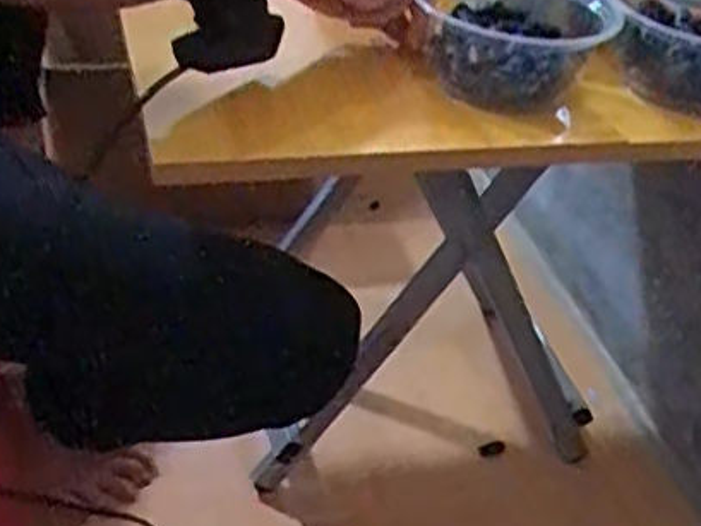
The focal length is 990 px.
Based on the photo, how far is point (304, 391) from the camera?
86.0 cm

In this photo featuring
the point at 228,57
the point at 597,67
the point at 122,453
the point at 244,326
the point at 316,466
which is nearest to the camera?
the point at 228,57

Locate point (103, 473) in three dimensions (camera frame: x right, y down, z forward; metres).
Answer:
(-0.239, 0.204, 0.962)

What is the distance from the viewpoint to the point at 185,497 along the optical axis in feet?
3.324

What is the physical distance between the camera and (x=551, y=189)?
1340mm

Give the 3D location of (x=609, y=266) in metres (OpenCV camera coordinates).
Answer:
(0.360, 0.005, 1.371)

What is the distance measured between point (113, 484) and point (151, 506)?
4.9cm

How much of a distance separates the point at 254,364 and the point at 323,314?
7.6cm

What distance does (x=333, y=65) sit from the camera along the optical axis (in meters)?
0.710

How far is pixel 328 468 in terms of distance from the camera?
3.555 feet

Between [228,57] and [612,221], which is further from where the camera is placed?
[612,221]

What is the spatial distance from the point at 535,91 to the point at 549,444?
0.543 m

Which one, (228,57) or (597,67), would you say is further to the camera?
(597,67)

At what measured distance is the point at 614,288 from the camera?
137.6 centimetres

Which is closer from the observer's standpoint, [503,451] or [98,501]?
[98,501]

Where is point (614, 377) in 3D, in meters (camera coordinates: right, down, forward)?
(0.325, 0.141, 1.212)

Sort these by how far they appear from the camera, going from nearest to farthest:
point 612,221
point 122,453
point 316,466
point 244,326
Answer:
point 244,326 < point 122,453 < point 316,466 < point 612,221

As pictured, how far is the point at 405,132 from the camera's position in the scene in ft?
2.287

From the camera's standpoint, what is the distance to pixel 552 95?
2.238 ft

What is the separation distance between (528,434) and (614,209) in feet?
1.193

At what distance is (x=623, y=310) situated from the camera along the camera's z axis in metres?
1.369

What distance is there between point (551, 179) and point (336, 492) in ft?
1.738
